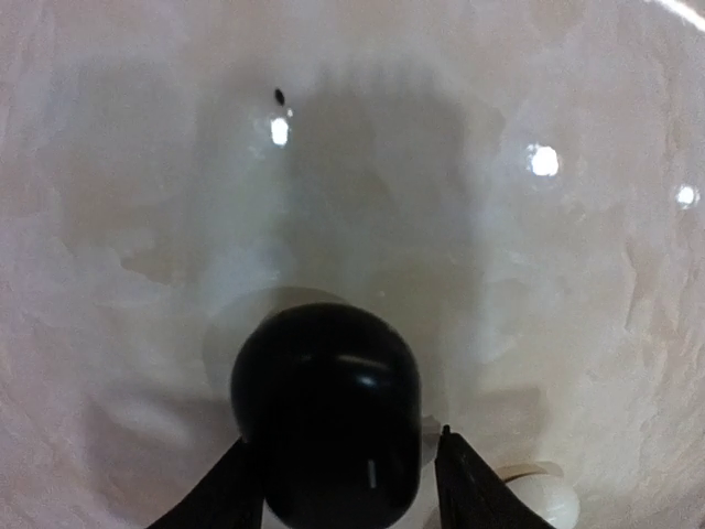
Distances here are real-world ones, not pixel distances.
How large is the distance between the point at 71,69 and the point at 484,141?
3.88 inches

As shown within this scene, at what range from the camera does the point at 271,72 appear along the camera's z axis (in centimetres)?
6.9

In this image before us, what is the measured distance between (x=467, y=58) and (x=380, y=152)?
2.9cm

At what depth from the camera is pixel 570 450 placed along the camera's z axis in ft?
0.343

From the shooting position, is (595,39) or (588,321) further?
(588,321)

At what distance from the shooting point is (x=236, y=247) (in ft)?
0.260

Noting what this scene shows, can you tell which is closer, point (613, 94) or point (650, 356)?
point (613, 94)

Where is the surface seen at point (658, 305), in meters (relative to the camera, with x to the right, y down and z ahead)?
(0.098, 0.015, 0.090)

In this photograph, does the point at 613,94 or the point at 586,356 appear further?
the point at 586,356

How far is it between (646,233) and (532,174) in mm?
44

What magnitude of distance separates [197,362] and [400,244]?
5.8 cm

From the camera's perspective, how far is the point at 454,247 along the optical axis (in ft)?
0.268

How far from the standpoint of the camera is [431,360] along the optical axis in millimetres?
90

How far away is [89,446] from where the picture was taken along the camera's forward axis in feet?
0.314

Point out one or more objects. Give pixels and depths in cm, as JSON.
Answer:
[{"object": "white case", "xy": [544, 498], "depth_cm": 9.3}, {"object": "black charging case", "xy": [326, 408], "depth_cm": 6.8}]

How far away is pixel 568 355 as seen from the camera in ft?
0.303

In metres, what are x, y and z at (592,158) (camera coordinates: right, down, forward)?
(0.060, -0.025, 0.077)

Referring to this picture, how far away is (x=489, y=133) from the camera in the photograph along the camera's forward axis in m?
0.075
